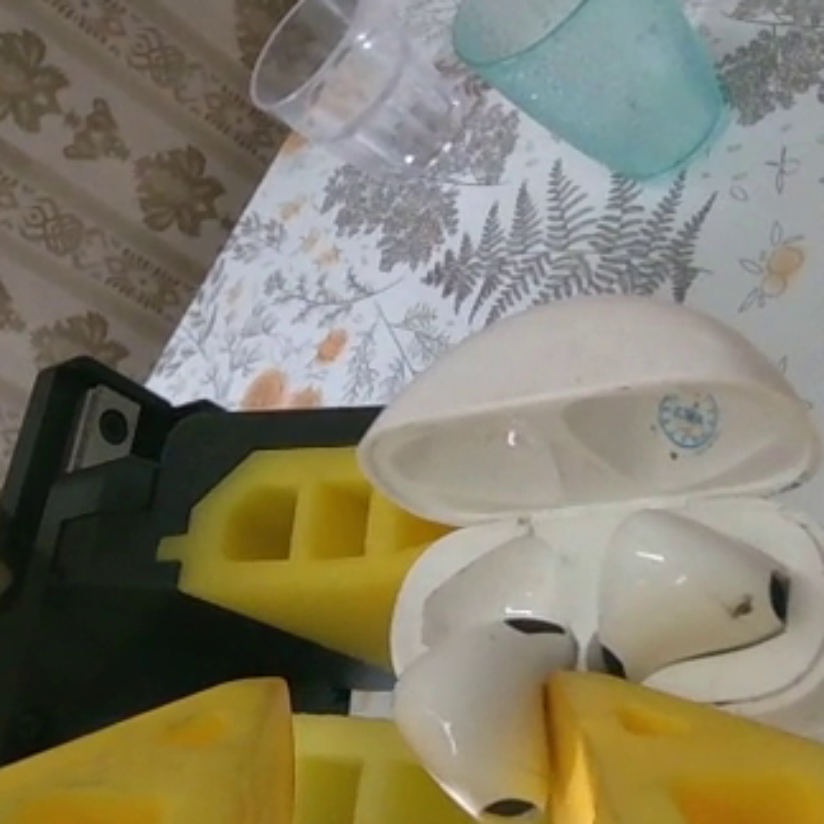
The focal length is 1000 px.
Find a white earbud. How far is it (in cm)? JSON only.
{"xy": [469, 703], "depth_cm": 8.6}
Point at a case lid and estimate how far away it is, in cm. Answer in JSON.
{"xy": [598, 398], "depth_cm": 9.1}
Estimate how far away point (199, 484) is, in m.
0.136
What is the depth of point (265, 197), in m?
0.669
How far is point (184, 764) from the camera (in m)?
0.073
